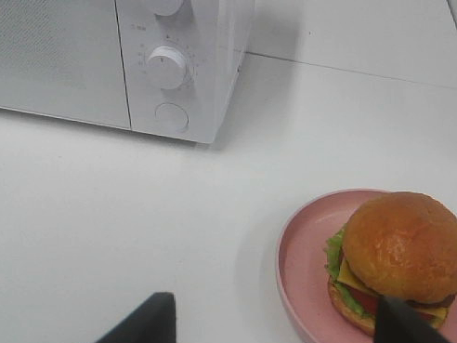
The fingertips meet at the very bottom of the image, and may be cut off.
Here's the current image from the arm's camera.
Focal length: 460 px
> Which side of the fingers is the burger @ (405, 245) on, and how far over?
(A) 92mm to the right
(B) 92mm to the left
A
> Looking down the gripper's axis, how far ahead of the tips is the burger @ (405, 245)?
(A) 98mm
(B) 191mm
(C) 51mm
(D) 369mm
B
